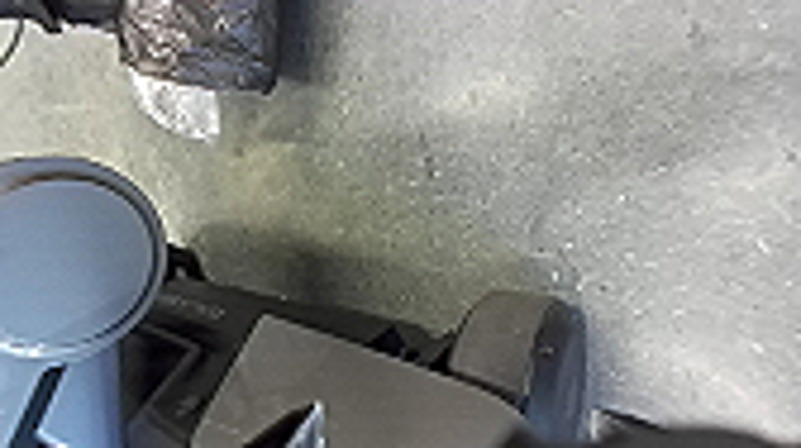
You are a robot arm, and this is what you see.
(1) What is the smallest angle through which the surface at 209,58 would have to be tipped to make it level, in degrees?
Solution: 28 degrees
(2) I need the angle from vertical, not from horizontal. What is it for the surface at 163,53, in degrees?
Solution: 79 degrees
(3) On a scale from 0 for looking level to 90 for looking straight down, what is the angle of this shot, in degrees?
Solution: 53 degrees
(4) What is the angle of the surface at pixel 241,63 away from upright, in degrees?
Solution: 39 degrees
